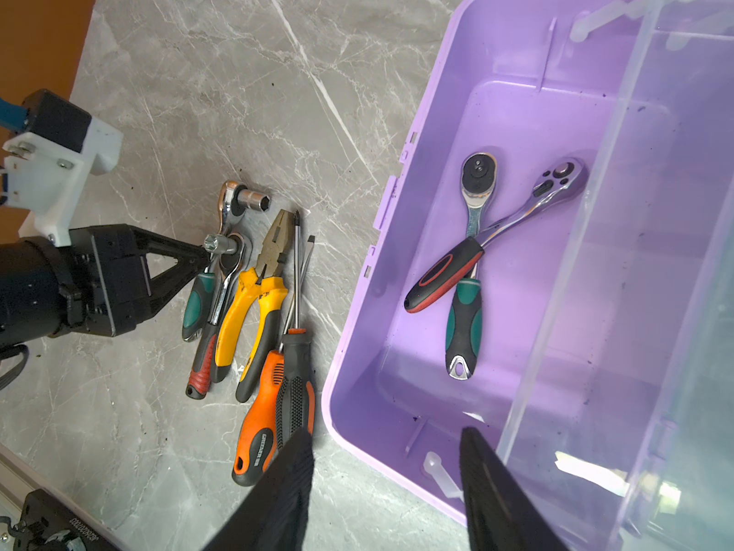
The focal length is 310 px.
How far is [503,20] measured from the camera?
7.20 inches

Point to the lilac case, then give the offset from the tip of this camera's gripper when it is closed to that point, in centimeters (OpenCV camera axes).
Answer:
(362,306), offset (-0.7, -3.1, 9.2)

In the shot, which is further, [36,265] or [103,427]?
[103,427]

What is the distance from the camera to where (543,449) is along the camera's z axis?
0.203m

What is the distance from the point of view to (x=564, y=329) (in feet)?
0.668

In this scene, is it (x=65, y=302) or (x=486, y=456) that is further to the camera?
(x=65, y=302)

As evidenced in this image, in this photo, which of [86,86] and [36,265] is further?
[86,86]

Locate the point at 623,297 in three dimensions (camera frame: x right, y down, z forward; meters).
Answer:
(0.167, 0.013, 0.191)

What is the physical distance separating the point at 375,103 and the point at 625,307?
24.5 cm

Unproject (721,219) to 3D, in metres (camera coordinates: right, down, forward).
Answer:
(0.154, -0.023, 0.123)

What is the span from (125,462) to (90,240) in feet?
0.877

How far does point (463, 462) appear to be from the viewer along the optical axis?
0.091 m

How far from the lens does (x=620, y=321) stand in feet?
0.621

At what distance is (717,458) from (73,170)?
1.418ft

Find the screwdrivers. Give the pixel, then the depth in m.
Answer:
(261, 418), 0.261 m

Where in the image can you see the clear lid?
(718, 285)

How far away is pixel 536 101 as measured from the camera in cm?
22.1

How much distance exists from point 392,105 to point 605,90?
15.9 cm

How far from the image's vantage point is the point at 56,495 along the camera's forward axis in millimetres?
388

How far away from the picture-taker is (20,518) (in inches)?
15.40
